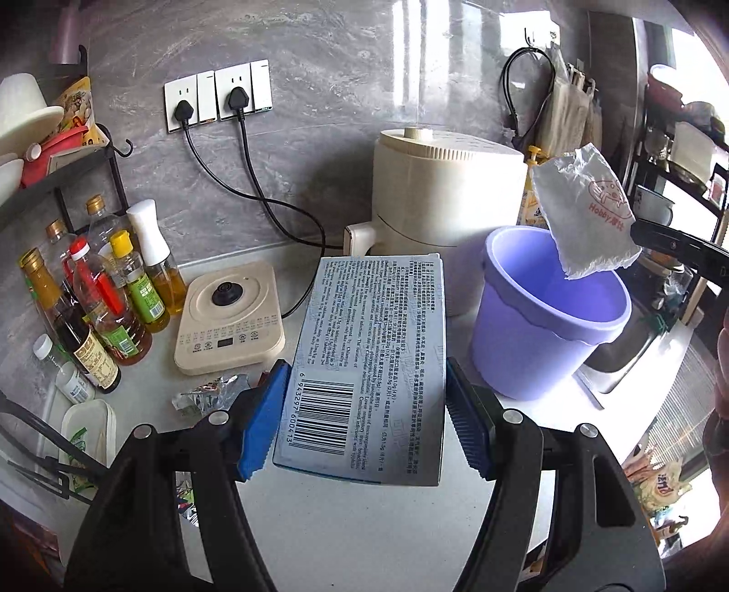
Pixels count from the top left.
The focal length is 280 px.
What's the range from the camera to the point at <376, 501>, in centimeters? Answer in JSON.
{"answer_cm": 22.3}
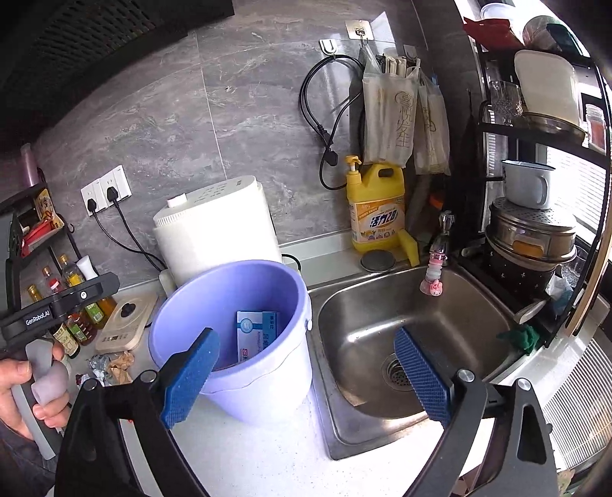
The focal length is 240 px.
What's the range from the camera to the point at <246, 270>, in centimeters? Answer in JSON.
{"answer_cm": 32.3}
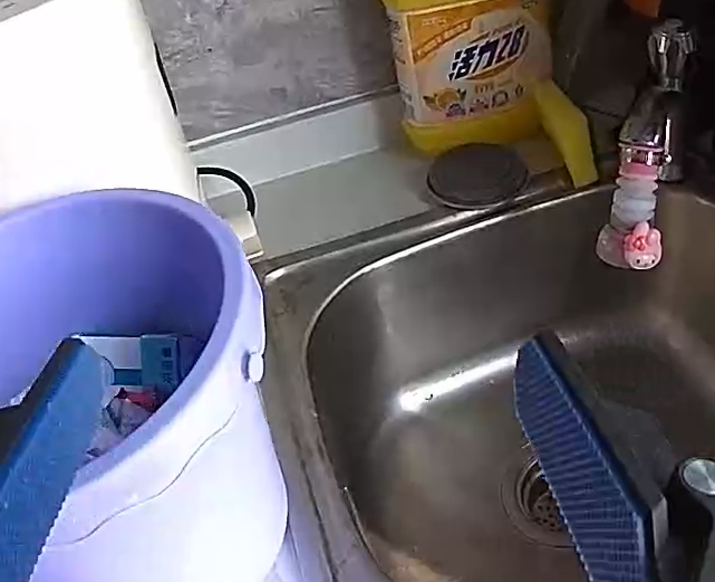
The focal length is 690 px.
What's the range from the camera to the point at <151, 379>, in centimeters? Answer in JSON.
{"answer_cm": 33.5}
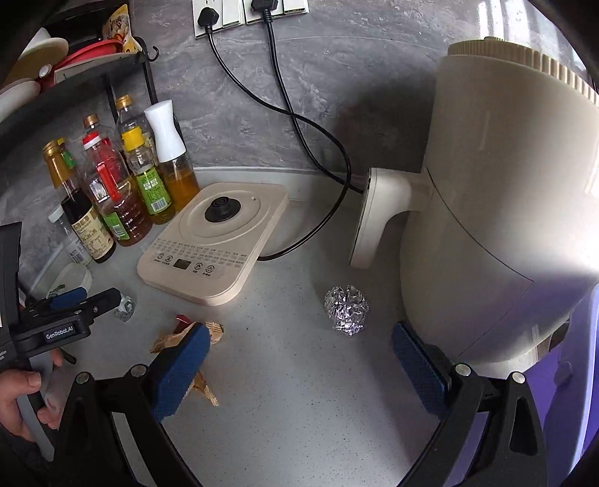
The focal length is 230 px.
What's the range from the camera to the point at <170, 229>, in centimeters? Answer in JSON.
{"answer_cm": 30.9}
